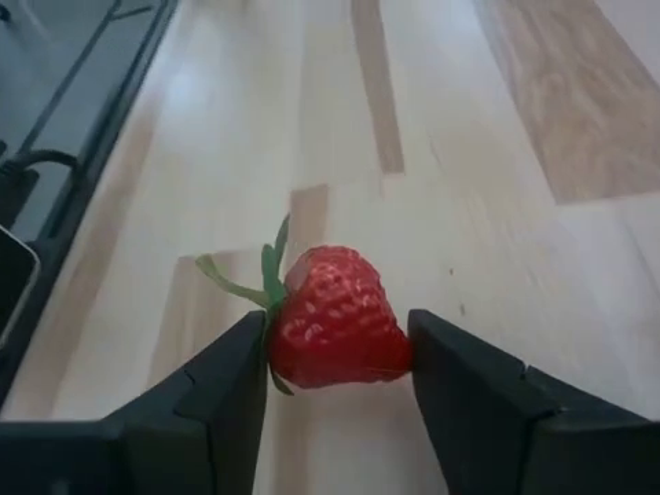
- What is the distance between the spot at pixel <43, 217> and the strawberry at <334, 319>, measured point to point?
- roughly 151 millimeters
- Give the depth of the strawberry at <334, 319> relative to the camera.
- roughly 98 millimeters
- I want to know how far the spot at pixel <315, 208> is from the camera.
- roughly 166 millimeters
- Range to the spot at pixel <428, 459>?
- roughly 108 millimeters
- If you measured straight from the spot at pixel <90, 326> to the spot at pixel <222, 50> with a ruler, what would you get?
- roughly 182 millimeters
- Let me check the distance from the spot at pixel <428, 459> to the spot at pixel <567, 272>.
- roughly 65 millimeters
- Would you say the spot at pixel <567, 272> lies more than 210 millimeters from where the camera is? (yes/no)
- no
